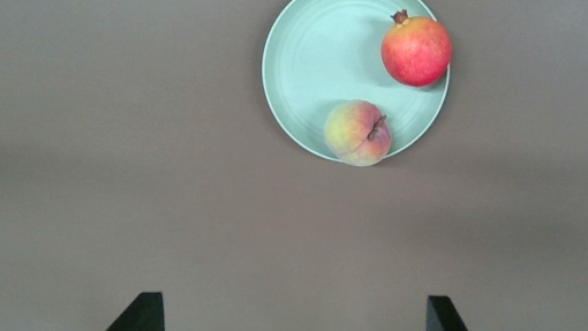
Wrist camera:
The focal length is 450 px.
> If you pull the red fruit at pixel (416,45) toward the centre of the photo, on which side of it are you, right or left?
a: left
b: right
a
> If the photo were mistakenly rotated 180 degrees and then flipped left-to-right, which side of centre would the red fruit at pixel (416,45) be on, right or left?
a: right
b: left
a
